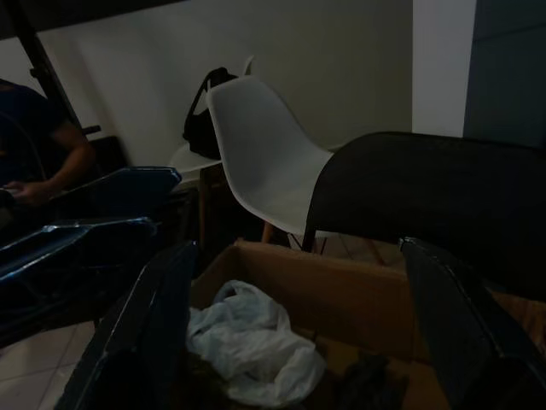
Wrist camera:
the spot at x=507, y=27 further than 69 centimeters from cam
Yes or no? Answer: No.
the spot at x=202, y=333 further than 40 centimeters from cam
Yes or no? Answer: Yes.
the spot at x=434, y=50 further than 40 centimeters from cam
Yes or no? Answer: Yes.
